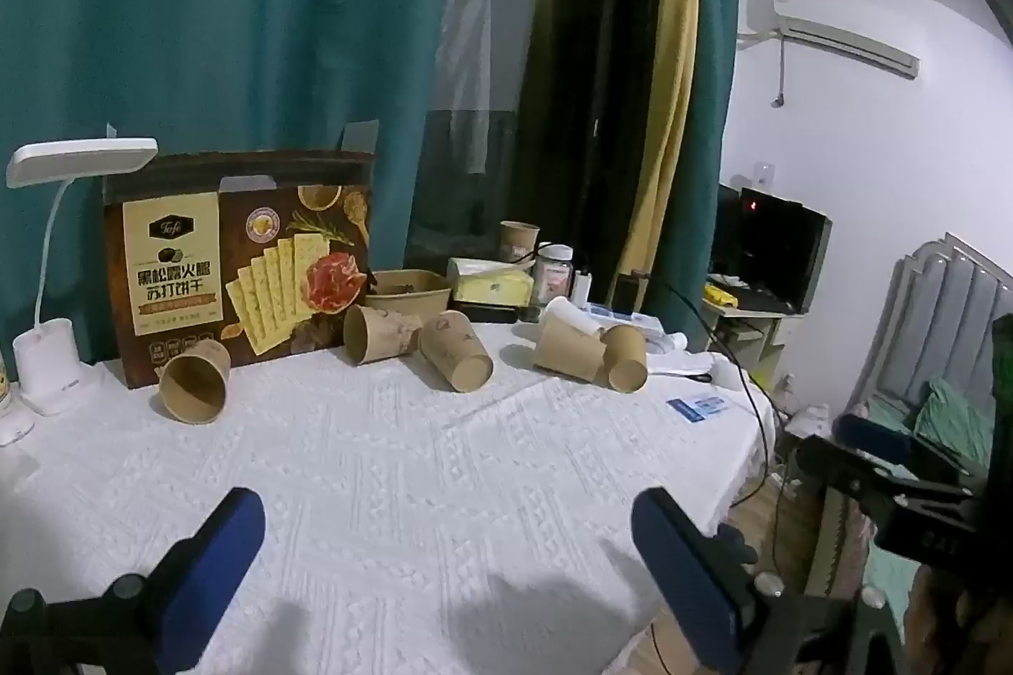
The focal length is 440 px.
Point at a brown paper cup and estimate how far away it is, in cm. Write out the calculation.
Position in the image: (449, 343)
Endpoints: (431, 318), (483, 383)
Apparent span = sqrt((483 - 431)^2 + (383 - 318)^2) = 83 px
Physical span ≈ 10.1 cm
Distance = focal length * physical span / apparent span = 440 * 10.1 / 83 = 53.5 cm
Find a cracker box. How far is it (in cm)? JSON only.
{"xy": [243, 250], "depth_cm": 44.8}
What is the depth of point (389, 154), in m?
0.59
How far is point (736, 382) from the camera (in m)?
0.58
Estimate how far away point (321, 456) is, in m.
0.38
